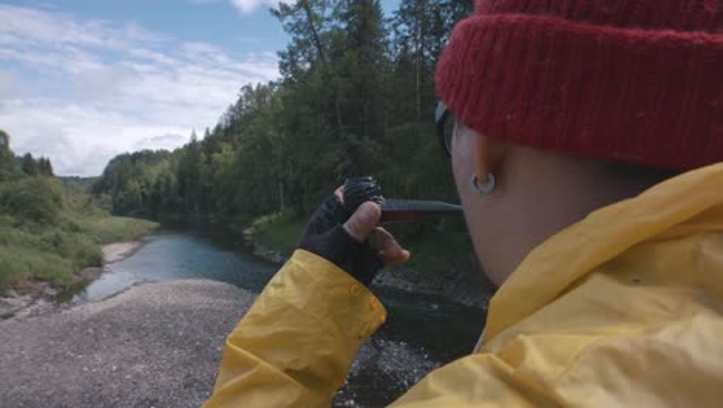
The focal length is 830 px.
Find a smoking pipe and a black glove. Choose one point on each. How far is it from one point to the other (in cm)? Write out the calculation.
Smoking pipe: pixel (394, 206), depth ≈ 91.1 cm
Black glove: pixel (340, 238), depth ≈ 87.8 cm
Offset across the image ≈ 6.8 cm
Depth offset = 91.1 - 87.8 = 3.3 cm
Distance = √(offset across the image² + depth offset²) = √(6.8² + 3.3²) = 7.6 cm
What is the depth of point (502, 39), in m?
0.680
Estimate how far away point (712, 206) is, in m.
0.579
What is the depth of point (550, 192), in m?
0.662
